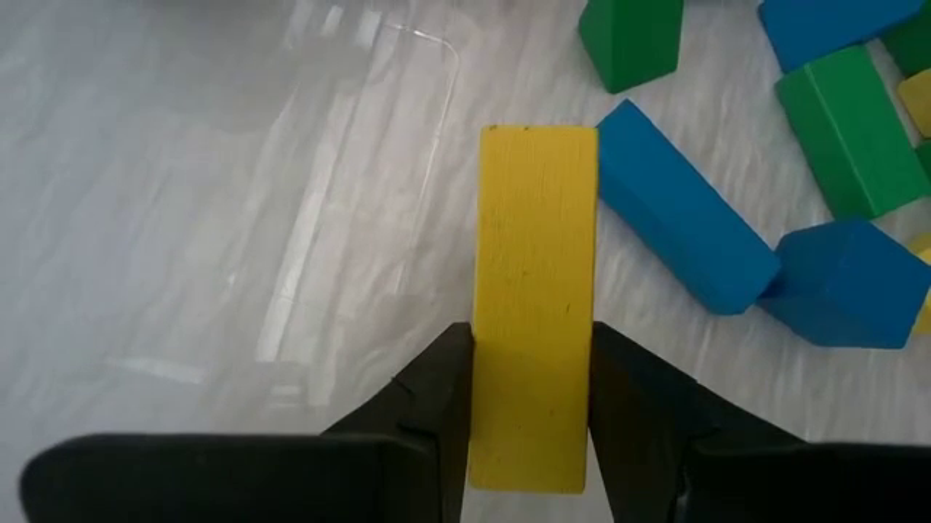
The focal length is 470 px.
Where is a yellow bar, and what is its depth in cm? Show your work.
Pixel: (536, 299)
Endpoints: (524, 491), (541, 126)
Size in pixels = sqrt((541 - 524)^2 + (491 - 126)^2) = 365 px
Physical size: about 7.4 cm
Distance from the camera = focal length * physical size / size in pixels = 470 * 7.4 / 365 = 9.5 cm
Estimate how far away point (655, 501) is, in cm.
7.0
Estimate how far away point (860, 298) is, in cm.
13.8
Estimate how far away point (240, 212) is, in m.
0.14
